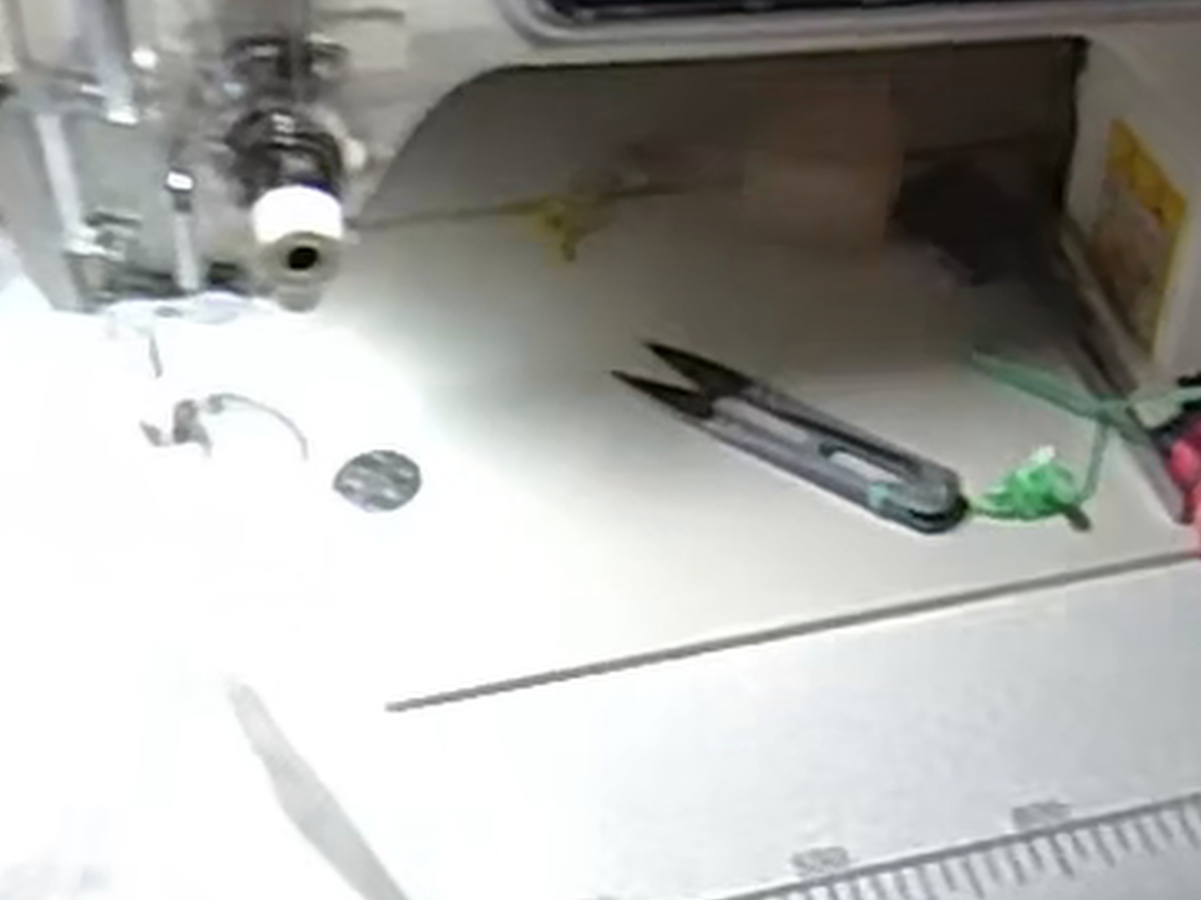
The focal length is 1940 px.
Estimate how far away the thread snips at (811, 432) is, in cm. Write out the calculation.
Edge pixels: (628, 371), (959, 526)
True size ≈ 9.5 cm
Apparent size = √((959 - 628)² + (526 - 371)²) = 365 px
Depth = focal length × true size / apparent size = 1940 × 9.5 / 365 = 50.5 cm
